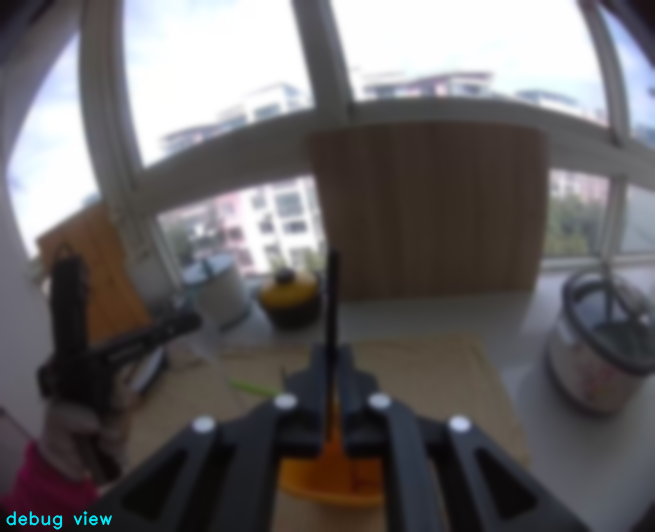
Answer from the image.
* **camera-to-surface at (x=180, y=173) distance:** 608 millimeters
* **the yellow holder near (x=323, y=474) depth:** 289 millimeters
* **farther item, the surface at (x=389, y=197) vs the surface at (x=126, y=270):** The surface at (x=126, y=270)
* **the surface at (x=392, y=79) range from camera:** 480 millimeters
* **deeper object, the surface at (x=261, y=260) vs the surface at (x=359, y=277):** The surface at (x=261, y=260)
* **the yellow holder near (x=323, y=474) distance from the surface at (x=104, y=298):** 729 millimeters
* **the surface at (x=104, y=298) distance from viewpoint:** 551 millimeters
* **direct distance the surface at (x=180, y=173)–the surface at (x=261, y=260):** 363 millimeters
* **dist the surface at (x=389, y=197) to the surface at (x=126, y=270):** 788 millimeters
